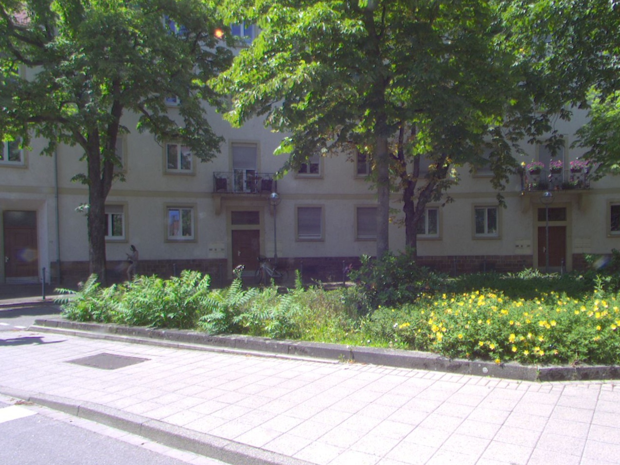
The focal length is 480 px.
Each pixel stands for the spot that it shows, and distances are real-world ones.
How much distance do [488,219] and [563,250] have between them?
3893 mm

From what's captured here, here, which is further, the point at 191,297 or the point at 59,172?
the point at 59,172

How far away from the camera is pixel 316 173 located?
79.9 feet

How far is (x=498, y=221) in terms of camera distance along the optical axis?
23.7 meters

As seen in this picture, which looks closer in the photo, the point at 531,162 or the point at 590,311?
the point at 590,311

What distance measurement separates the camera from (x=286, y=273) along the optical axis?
69.0 ft

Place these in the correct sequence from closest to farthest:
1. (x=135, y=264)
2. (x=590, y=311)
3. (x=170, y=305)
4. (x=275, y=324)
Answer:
(x=590, y=311)
(x=275, y=324)
(x=170, y=305)
(x=135, y=264)

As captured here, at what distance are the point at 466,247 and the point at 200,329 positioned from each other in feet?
61.1

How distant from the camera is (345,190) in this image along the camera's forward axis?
24232 mm

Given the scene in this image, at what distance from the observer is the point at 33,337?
9361 millimetres

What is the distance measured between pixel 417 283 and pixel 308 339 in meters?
2.11

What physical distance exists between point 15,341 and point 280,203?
15895 millimetres

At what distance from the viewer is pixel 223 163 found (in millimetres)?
23550

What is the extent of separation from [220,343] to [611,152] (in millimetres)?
19218

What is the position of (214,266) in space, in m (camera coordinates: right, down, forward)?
(-4.57, 1.57, 23.23)

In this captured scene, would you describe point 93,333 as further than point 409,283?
Yes

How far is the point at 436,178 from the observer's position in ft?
64.7

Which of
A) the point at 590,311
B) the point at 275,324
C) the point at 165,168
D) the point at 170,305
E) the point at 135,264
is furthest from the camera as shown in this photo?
the point at 165,168

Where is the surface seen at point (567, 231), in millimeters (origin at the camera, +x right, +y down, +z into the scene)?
(12711, -48, 22902)

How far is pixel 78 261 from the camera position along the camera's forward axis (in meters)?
21.5

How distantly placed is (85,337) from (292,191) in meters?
15.8

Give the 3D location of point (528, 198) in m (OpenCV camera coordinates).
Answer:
(10.59, -1.61, 22.63)

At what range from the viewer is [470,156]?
8.92 m
